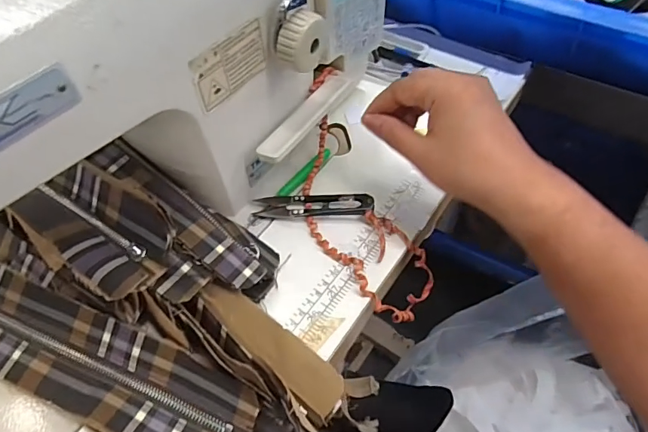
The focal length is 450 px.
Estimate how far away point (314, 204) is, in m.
0.379
